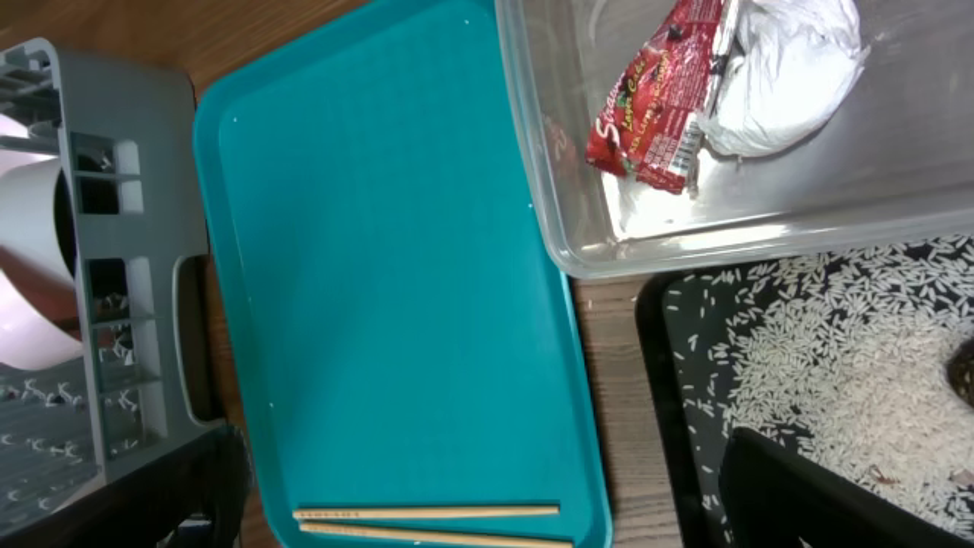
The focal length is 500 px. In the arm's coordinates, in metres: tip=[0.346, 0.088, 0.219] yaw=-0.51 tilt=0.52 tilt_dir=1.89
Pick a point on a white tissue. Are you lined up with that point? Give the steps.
White tissue: at (793, 76)
Where the gripper would land: (628, 299)
Gap right in the image ≈ 0.076 m
Gap up in the image ≈ 0.112 m
Image right, in the arm's axes = (cos(yaw), sin(yaw)) = (cos(-0.51), sin(-0.51)) = (0.873, -0.488)
Image up, in the arm's axes = (-sin(yaw), cos(yaw)) = (0.488, 0.873)
Move = gap right · image right + gap up · image up = 0.076 · (0.873, -0.488) + 0.112 · (0.488, 0.873) = (0.121, 0.061) m
Target = tip + move = (0.346, 0.088) + (0.121, 0.061) = (0.467, 0.149) m
Distance to move = √(0.121² + 0.061²) = 0.136 m
Lined up (within 0.02 m)? 0.136 ≥ 0.02, so no
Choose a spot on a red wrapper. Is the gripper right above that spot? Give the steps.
Red wrapper: at (644, 137)
Where the gripper would land: (628, 299)
Gap right in the image ≈ 0.009 m
Gap up in the image ≈ 0.093 m
Image right, in the arm's axes = (cos(yaw), sin(yaw)) = (cos(-0.51), sin(-0.51)) = (0.873, -0.488)
Image up, in the arm's axes = (-sin(yaw), cos(yaw)) = (0.488, 0.873)
Move = gap right · image right + gap up · image up = 0.009 · (0.873, -0.488) + 0.093 · (0.488, 0.873) = (0.053, 0.077) m
Target = tip + move = (0.346, 0.088) + (0.053, 0.077) = (0.399, 0.165) m
Distance to move = √(0.053² + 0.077²) = 0.093 m
Lined up (within 0.02 m)? 0.093 ≥ 0.02, so no
